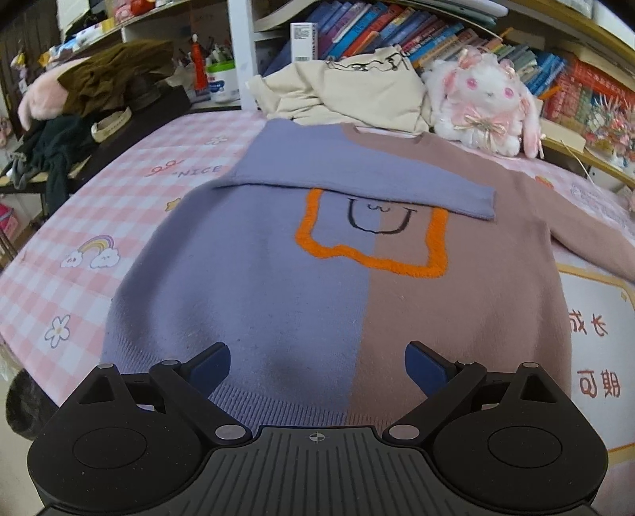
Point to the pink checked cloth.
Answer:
(52, 286)

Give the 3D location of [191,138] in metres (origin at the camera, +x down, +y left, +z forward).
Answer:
(-0.241, 0.227, 0.454)

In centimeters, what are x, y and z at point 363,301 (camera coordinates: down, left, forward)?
(1.9, -3.1, 20.7)

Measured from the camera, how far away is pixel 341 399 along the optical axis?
0.526 ft

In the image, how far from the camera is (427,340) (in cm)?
18.6

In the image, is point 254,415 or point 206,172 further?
point 206,172

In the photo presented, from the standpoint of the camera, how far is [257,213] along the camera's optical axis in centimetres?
28.0

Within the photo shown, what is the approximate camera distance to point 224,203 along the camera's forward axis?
0.294 metres

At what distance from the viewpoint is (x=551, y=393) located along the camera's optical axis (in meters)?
0.065

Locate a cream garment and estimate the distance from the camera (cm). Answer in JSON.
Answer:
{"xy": [357, 91], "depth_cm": 44.1}

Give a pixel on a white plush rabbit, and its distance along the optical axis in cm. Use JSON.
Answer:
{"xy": [488, 103], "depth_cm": 34.7}

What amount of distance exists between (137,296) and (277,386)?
0.132 meters

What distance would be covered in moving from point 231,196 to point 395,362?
23.4cm

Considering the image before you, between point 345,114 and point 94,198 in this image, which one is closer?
point 94,198

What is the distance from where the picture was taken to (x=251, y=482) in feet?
0.146

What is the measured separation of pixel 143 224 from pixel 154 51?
0.504 meters

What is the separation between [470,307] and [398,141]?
0.960 feet

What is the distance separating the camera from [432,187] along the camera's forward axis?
295mm

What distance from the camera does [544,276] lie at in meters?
0.217

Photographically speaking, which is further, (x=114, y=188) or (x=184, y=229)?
(x=114, y=188)
